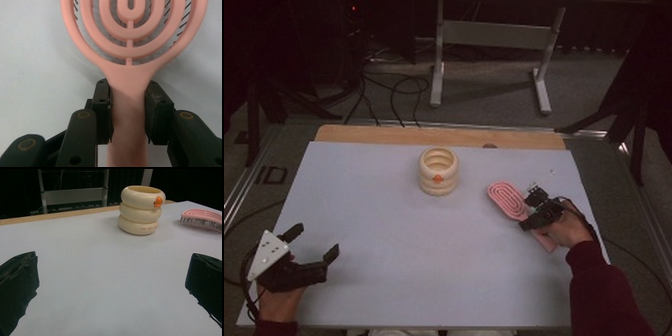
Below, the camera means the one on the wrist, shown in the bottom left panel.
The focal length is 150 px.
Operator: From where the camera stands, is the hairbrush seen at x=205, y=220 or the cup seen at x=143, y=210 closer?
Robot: The cup.
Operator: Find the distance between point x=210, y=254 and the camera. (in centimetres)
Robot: About 34.1 cm.
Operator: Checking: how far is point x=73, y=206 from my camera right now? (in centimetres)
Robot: About 217.0 cm.
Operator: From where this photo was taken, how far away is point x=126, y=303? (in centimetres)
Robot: About 20.8 cm.
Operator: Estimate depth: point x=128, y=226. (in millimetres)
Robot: About 370 mm.
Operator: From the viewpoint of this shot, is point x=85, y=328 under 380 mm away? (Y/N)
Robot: Y.
